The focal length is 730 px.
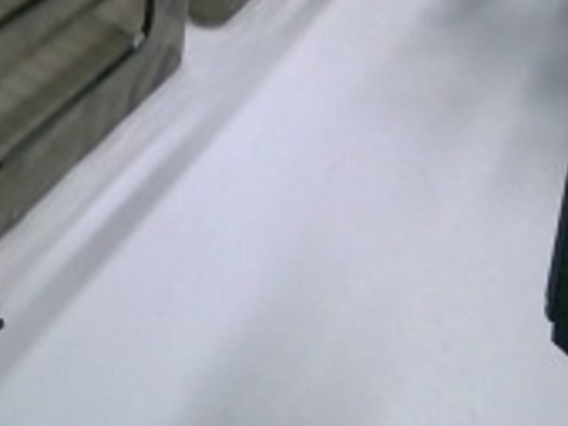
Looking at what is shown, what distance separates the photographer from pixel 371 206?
257 mm

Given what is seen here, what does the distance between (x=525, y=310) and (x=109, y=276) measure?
13.1 cm

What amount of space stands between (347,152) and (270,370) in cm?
9.5

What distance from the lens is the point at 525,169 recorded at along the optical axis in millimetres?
285

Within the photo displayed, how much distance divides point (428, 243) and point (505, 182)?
0.048m

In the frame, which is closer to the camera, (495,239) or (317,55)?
(495,239)

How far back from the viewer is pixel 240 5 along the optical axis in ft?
1.025

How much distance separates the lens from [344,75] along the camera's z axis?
0.988ft

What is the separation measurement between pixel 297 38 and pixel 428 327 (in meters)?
0.141

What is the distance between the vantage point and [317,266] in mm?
237

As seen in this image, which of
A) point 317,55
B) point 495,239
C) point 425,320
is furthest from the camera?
point 317,55

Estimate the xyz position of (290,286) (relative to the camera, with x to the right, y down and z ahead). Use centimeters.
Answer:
(0.1, 2.3, 23.0)

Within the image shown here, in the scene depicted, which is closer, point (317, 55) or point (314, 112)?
point (314, 112)

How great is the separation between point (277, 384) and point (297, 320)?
0.072 ft

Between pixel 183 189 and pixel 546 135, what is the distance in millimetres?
150

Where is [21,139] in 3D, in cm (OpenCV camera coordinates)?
(-7.5, -2.1, 20.1)

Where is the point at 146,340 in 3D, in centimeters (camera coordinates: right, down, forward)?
(-4.0, 3.6, 20.8)

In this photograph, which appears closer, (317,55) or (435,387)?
(435,387)

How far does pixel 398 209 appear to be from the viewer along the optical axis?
0.850ft

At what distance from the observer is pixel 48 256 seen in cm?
21.8

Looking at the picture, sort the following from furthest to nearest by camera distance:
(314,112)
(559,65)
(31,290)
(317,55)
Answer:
(559,65)
(317,55)
(314,112)
(31,290)

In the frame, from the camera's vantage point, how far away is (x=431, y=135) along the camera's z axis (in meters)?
0.287

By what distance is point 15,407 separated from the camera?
188 mm
